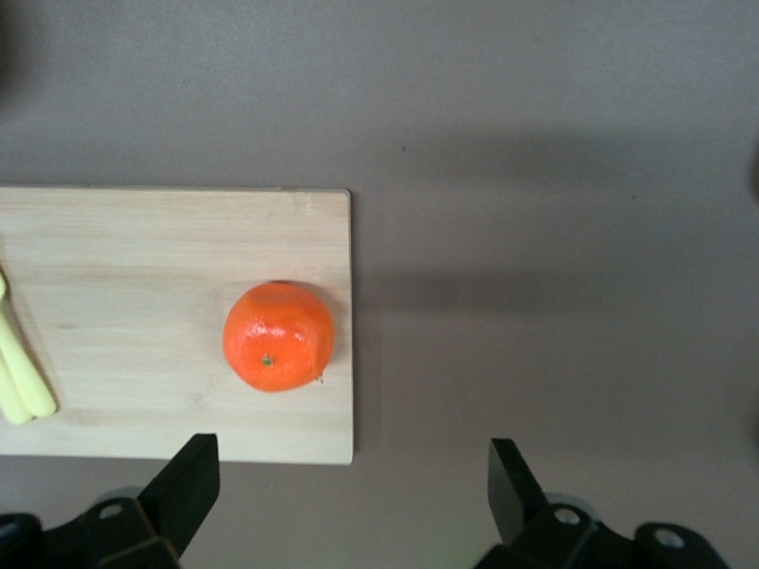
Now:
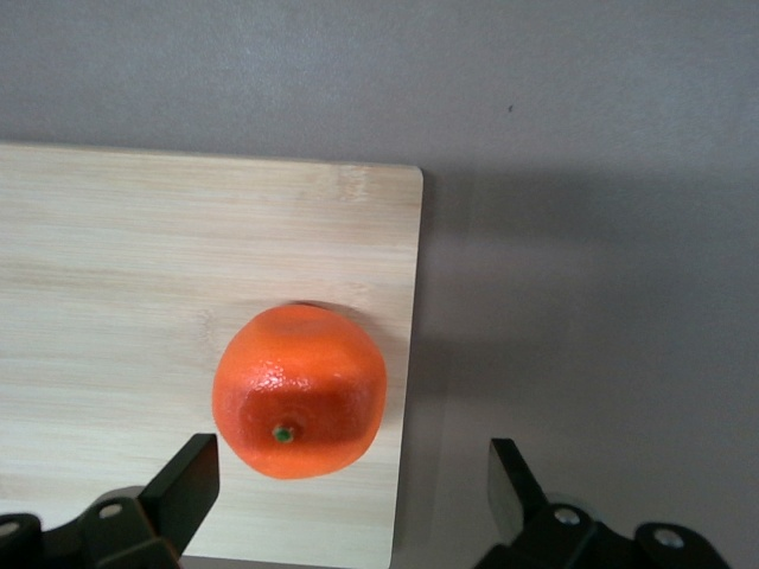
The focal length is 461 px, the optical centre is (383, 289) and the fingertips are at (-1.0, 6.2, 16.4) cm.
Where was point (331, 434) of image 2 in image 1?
[297, 360]
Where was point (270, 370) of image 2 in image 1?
[257, 323]
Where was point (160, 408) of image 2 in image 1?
[188, 357]
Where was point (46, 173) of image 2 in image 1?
[105, 206]
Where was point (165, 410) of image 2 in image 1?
[191, 358]
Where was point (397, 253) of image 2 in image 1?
[336, 246]
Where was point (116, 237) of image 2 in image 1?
[152, 245]
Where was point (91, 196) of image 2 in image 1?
[135, 219]
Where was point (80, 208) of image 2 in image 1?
[127, 227]
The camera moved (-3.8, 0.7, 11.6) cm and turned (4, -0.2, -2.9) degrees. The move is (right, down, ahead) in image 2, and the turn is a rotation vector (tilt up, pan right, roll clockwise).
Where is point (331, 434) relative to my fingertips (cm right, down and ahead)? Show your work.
In image 1: (297, 360)
Lens distortion: small
Corrected for the turn = (297, 360) rotated by (-4, 0.2, 2.9) degrees = (293, 389)
Disparity in y = 389 - 434 = -45 px
Pixels from centre = 389 - 289 = 100 px
Depth = (focal length * move down - pixels from centre * move ahead) / disparity = (461 * 0.7 - 100 * 11.6) / (-45) = (322.7 - 1160) / (-45) = -837.3 / (-45) = 18.6 cm
Right of the camera = (x - centre x) * depth / focal length = (331 - 383) * 18.6 / 461 = -2.1 cm
Down from the camera = (y - centre y) * depth / focal length = (434 - 289) * 18.6 / 461 = 5.9 cm
Offset = (right, down, depth) - fingertips = (-2.1, 5.9, 18.6) - (-1.0, 6.2, 16.4) = (-1.1, -0.3, 2.2) cm
If I closed now, would that point be between the fingertips? no
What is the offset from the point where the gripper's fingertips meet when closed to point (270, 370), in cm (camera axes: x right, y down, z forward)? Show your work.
In image 1: (257, 323)
Lens distortion: small
Corrected for the turn = (257, 323) rotated by (-4, 0.2, 2.9) degrees = (255, 349)
Disparity in y = 349 - 370 = -21 px
Pixels from centre = 349 - 289 = 60 px
Depth = (focal length * move down - pixels from centre * move ahead) / disparity = (461 * 0.7 - 60 * 11.6) / (-21) = (322.7 - 696) / (-21) = -373.3 / (-21) = 17.8 cm
Right of the camera = (x - centre x) * depth / focal length = (270 - 383) * 17.8 / 461 = -4.4 cm
Down from the camera = (y - centre y) * depth / focal length = (370 - 289) * 17.8 / 461 = 3.1 cm
Offset = (right, down, depth) - fingertips = (-4.4, 3.1, 17.8) - (-1.0, 6.2, 16.4) = (-3.4, -3.1, 1.4) cm
If I closed now, would that point be between the fingertips? no
